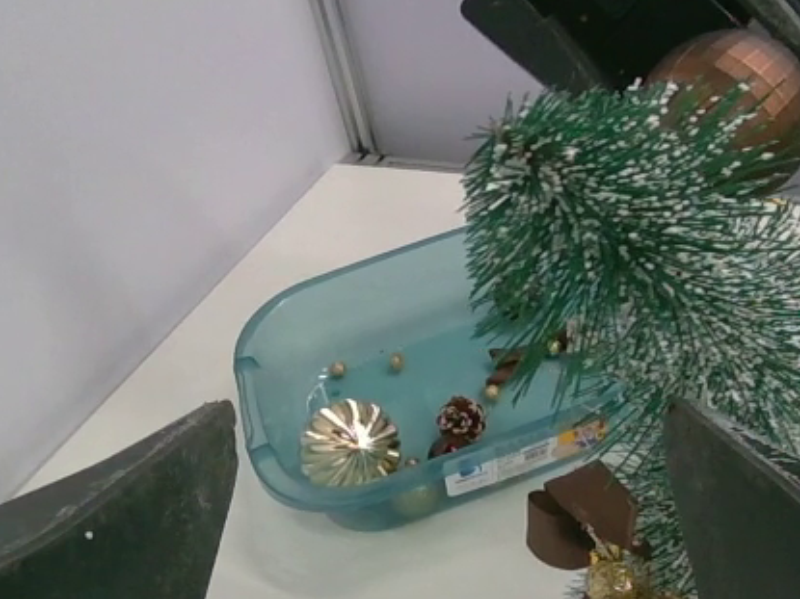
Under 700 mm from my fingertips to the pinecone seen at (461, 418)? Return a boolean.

true

